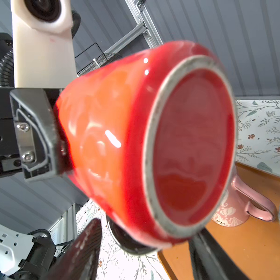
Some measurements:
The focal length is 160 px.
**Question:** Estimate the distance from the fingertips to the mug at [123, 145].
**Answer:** About 2.7 inches.

